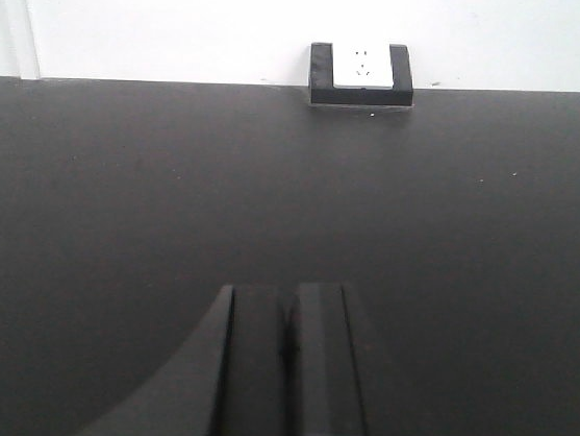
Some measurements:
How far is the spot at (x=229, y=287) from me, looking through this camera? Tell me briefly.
About 4.7 inches from the camera.

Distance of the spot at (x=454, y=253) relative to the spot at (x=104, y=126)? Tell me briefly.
It comes to 17.5 inches.

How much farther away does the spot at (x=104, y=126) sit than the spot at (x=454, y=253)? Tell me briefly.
Just about 8.2 inches.

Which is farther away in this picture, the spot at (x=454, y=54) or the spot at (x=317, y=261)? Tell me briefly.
The spot at (x=454, y=54) lies farther out.

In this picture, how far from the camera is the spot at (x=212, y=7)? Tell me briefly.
It's about 29.5 inches away.

